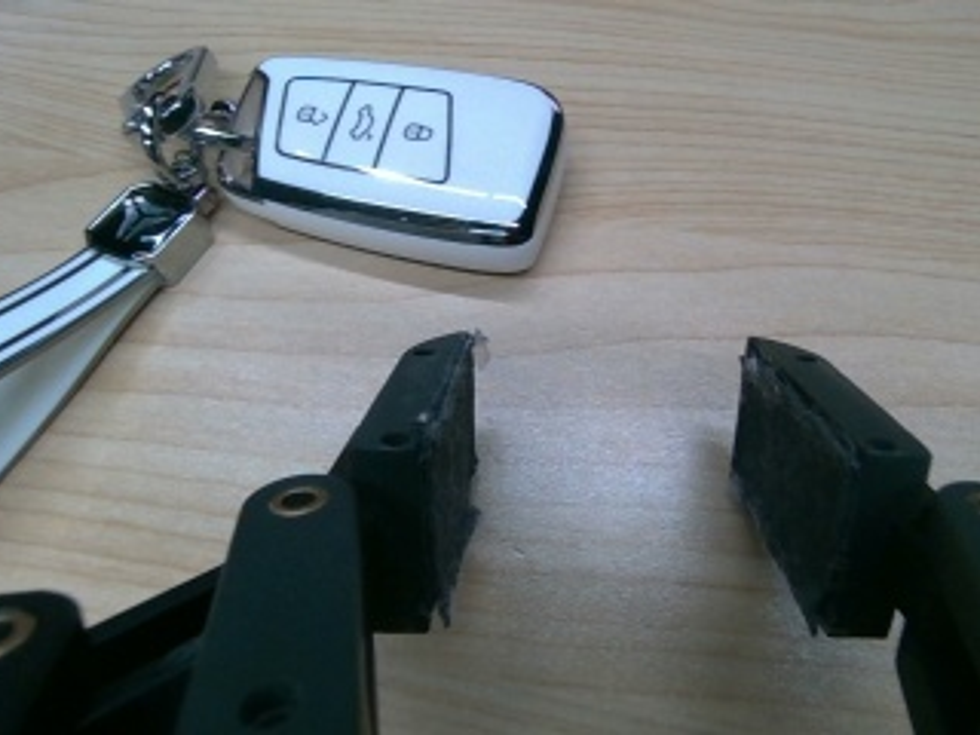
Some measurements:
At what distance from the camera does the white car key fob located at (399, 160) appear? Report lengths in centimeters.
12.2 cm
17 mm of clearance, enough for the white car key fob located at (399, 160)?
no
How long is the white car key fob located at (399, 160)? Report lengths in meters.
0.066 m
